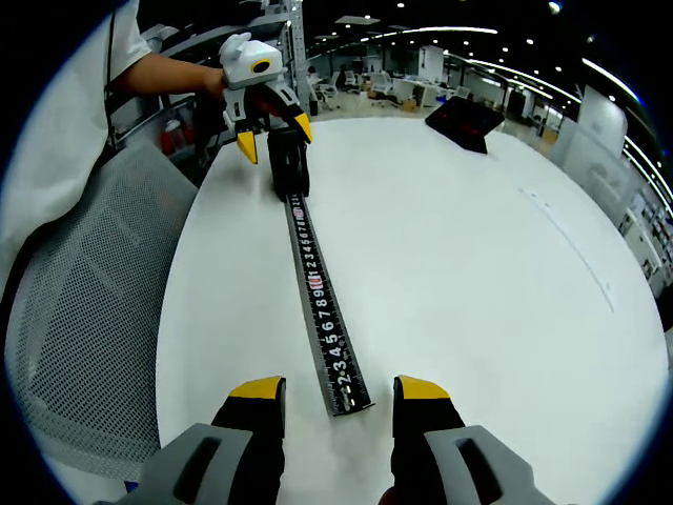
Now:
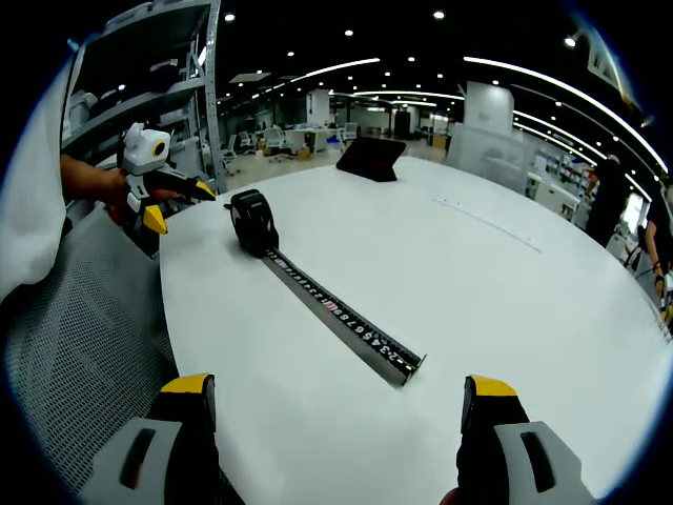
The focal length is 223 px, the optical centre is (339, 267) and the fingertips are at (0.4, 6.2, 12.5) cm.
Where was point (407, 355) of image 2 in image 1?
[358, 388]
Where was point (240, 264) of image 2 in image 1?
[263, 206]
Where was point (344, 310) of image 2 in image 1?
[326, 294]
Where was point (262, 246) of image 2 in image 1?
[289, 190]
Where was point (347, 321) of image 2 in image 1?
[321, 309]
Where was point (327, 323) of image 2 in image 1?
[303, 304]
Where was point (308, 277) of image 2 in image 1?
[315, 237]
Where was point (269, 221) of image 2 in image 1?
[300, 163]
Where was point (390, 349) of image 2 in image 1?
[346, 369]
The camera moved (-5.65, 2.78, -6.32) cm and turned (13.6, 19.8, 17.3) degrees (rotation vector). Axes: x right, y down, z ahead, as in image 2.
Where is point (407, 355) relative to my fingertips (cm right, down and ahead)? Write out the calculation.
Match in image 1: (358, 388)
Lens distortion: significant, but it mostly cancels in the depth
Corrected for the turn = (358, 388) rotated by (-13.6, -19.8, -17.3) degrees = (328, 467)
Disparity in y = 467 - 355 = 112 px
Pixels from centre = 467 - 267 = 200 px
Depth = (focal length * move down - pixels from centre * move ahead) / disparity = (223 * 2.78 - 200 * (-6.32)) / 112 = (619.94 - (-1264)) / 112 = 1883.94 / 112 = 16.8 cm
Right of the camera: about 5.6 cm
Down from the camera: about 7.3 cm
From the fingertips = (right, down, depth) - fingertips = (5.6, 7.3, 16.8) - (0.4, 6.2, 12.5) = (5.2, 1.1, 4.3) cm
If I closed now, would that point be between the fingertips? no
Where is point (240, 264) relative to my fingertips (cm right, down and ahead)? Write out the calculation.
Match in image 1: (263, 206)
Lens distortion: small
Corrected for the turn = (263, 206) rotated by (-13.6, -19.8, -17.3) degrees = (155, 296)
Disparity in x = 155 - 240 = -85 px
Pixels from centre = 155 - 339 = -184 px
Depth = (focal length * move right - pixels from centre * move ahead) / disparity = (223 * (-5.65) - (-184) * (-6.32)) / (-85) = (-1259.95 - 1162.88) / (-85) = -2422.83 / (-85) = 28.5 cm
Right of the camera: about -13.7 cm
Down from the camera: about -0.3 cm
From the fingertips = (right, down, depth) - fingertips = (-13.7, -0.3, 28.5) - (0.4, 6.2, 12.5) = (-14.1, -6.5, 16.0) cm
If I closed now, would that point be between the fingertips? no
